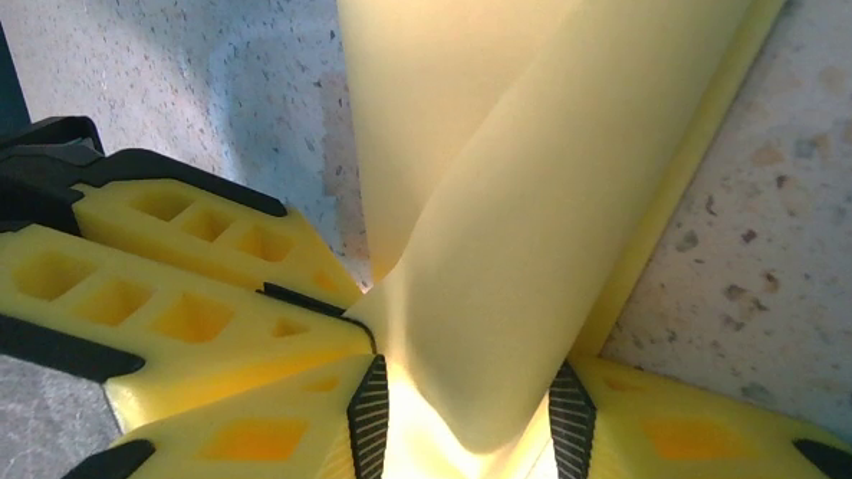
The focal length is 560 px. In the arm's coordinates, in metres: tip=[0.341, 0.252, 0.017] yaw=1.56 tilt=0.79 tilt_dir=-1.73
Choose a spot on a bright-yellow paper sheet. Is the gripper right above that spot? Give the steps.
Bright-yellow paper sheet: at (543, 81)
Spot straight below the gripper: (470, 381)
Gap right in the picture: about 0.009 m
Gap up in the picture: about 0.050 m
Picture right, in the arm's axes = (cos(yaw), sin(yaw)) = (cos(1.56), sin(1.56)) = (0.011, 1.000)
Picture up, in the arm's axes = (-sin(yaw), cos(yaw)) = (-1.000, 0.011)
Move = gap right * picture right + gap up * picture up = 0.009 * (0.011, 1.000) + 0.050 * (-1.000, 0.011) = (-0.050, 0.010) m
Target = tip + move = (0.341, 0.252) + (-0.050, 0.010) = (0.291, 0.262) m
Distance to move = sqrt((-0.050)^2 + 0.010^2) = 0.051 m
Lined up (within 0.02 m)? 0.051 >= 0.02, so no
